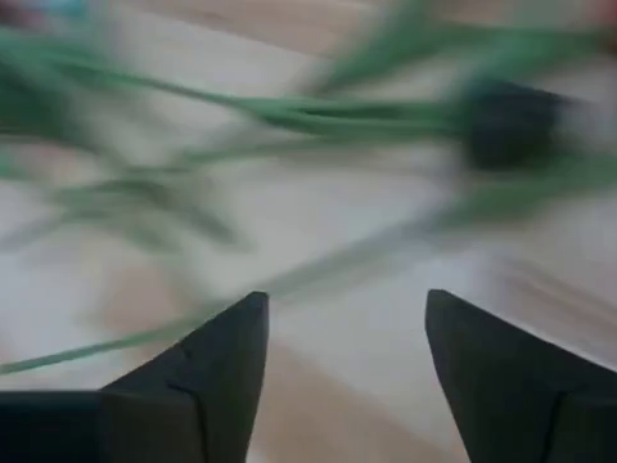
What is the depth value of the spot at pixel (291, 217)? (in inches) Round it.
roughly 8 inches
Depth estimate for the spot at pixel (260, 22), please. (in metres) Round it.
roughly 0.25 metres
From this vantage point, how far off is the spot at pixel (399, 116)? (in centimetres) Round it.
roughly 20 centimetres
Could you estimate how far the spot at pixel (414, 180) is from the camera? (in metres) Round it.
roughly 0.19 metres
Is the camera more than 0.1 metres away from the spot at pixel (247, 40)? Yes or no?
yes
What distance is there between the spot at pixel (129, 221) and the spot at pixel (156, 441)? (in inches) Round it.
roughly 8 inches
